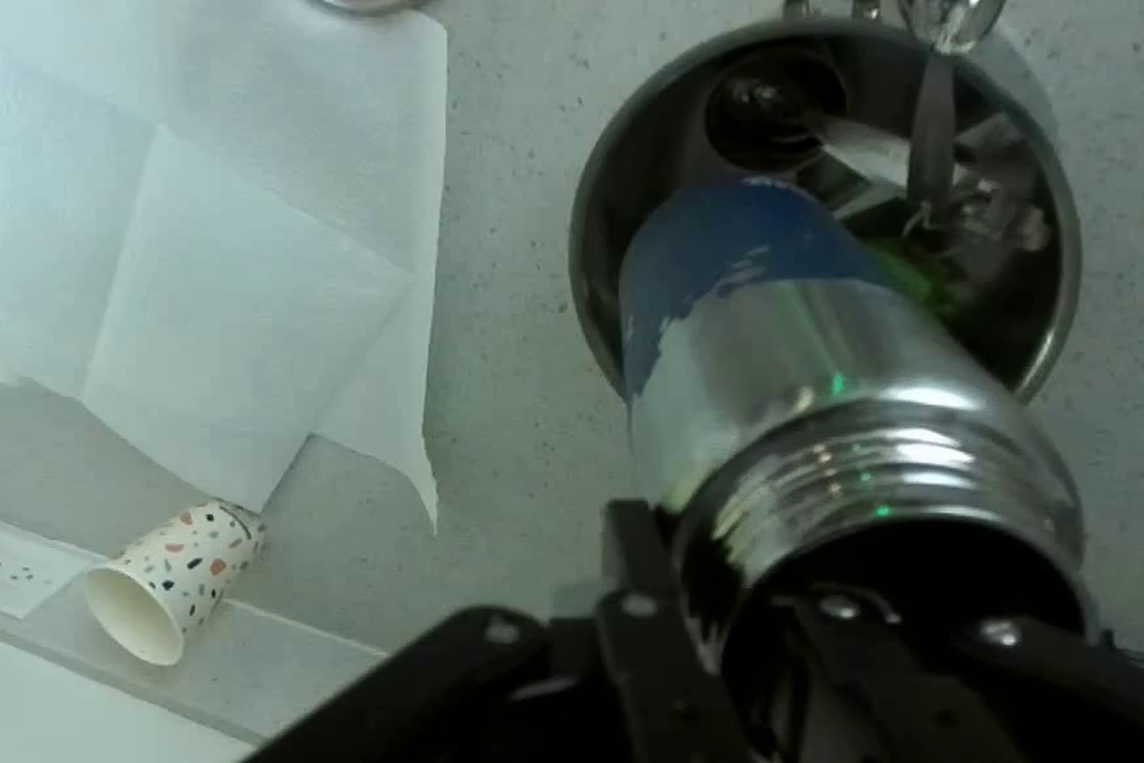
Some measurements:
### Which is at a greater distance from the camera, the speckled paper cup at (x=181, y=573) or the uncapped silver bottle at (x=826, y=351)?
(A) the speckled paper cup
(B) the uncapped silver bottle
(A) the speckled paper cup

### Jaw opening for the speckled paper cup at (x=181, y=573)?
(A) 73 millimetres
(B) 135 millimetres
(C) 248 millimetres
(A) 73 millimetres

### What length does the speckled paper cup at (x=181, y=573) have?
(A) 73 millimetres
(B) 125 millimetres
(B) 125 millimetres

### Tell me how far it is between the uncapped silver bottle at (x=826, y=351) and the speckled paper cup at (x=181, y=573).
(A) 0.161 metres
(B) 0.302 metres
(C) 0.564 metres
(C) 0.564 metres

